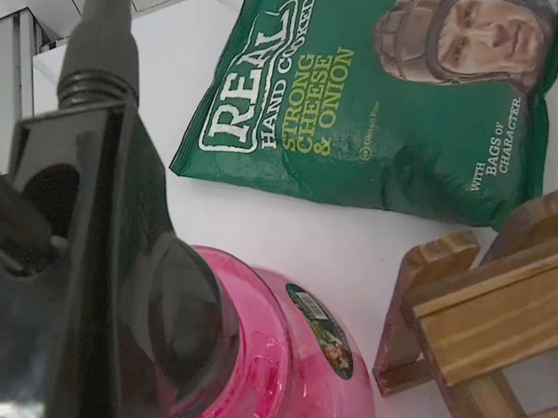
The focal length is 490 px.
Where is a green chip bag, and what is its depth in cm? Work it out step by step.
Pixel: (377, 99)
Edges: (225, 48), (546, 97)
Apparent span = √((546 − 225)² + (97 − 48)²) = 325 px
Real span ≈ 24.0 cm
Depth = focal length × real span / apparent span = 490 × 24.0 / 325 = 36.2 cm
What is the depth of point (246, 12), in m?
0.428
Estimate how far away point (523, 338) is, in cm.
16.5
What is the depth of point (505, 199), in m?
0.290
